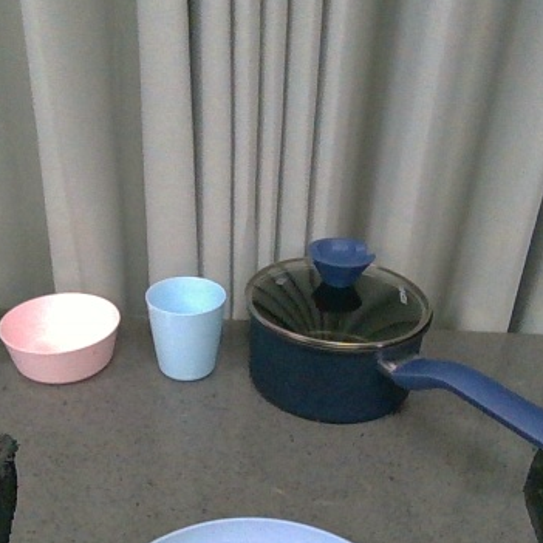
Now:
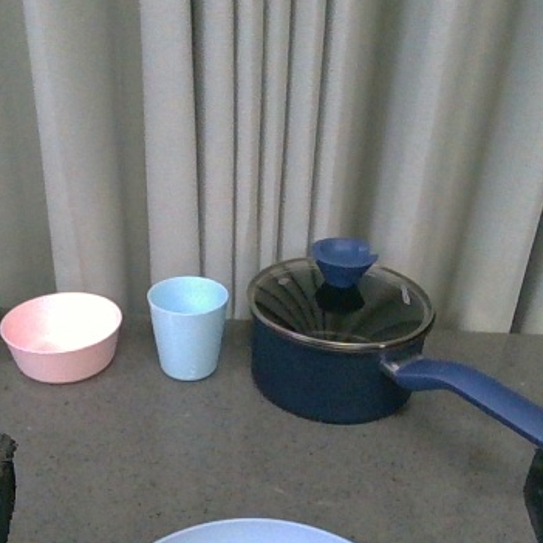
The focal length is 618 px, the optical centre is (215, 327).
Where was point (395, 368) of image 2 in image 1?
[392, 368]
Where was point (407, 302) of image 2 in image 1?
[405, 302]
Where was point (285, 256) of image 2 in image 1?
[283, 256]
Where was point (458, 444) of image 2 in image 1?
[456, 444]
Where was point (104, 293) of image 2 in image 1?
[102, 293]
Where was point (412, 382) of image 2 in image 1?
[409, 382]
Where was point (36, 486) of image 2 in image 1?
[34, 486]
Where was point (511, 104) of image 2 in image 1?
[508, 104]
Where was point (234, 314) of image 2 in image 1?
[232, 314]
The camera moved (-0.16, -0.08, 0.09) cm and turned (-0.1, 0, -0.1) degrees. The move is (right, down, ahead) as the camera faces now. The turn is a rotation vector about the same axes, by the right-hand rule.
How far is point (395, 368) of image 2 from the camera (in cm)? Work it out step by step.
Same point in image 1: (392, 368)
Lens distortion: small
Without the rotation = (392, 368) rotated by (0.1, 0, 0.1) degrees = (392, 367)
Parallax in x = 392 - 395 = -3 px, too small to triangulate
Depth by eye ~ 49.7 cm
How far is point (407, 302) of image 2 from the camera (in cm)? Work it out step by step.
Same point in image 1: (405, 302)
Lens distortion: small
Without the rotation = (405, 302) rotated by (0.1, 0, 0.1) degrees = (405, 301)
Parallax in x = 405 - 407 = -2 px, too small to triangulate
Depth by eye ~ 55.3 cm
